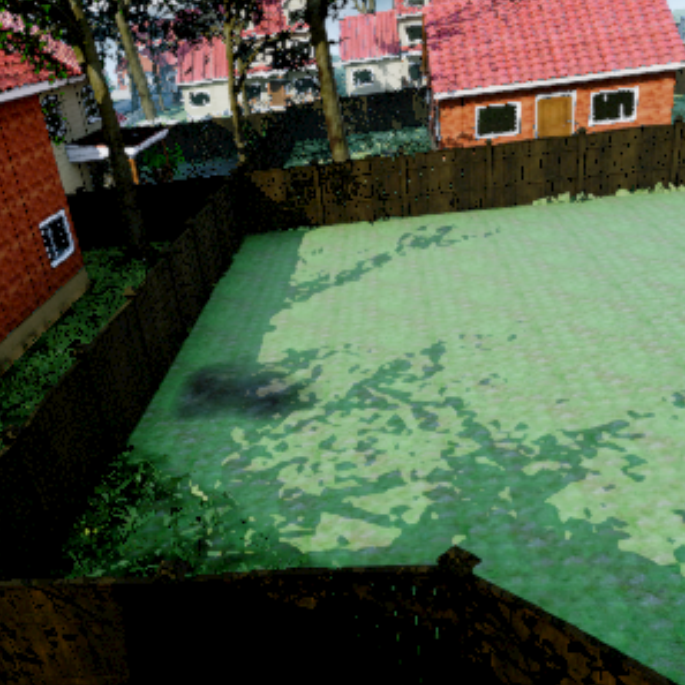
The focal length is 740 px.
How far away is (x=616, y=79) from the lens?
112ft

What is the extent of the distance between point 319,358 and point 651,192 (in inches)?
675

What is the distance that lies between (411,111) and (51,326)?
34.0 meters

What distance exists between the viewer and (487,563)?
10892 millimetres

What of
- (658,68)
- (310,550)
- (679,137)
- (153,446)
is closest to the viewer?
(310,550)

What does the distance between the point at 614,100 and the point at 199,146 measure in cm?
2574

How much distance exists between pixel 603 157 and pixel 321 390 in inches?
689

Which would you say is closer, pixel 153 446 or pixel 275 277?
pixel 153 446

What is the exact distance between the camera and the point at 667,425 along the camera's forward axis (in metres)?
14.0

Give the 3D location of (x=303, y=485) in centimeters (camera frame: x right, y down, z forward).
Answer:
(-75, 267, 1328)

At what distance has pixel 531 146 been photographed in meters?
28.6

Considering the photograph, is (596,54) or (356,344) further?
(596,54)

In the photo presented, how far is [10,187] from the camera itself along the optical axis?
21203mm

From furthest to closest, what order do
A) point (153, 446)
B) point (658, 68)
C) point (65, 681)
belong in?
point (658, 68), point (153, 446), point (65, 681)

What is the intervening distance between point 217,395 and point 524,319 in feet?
26.4

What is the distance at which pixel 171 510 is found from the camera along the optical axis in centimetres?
1270

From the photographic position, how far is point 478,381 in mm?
16343

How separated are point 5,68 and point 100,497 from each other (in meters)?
14.6

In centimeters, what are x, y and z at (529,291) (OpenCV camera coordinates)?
(510, -128, 2099)

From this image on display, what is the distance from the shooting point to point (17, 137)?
864 inches

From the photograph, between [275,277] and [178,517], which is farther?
[275,277]

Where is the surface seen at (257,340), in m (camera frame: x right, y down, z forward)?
(-2.36, 0.03, 19.89)

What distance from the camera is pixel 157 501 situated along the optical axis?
13226mm
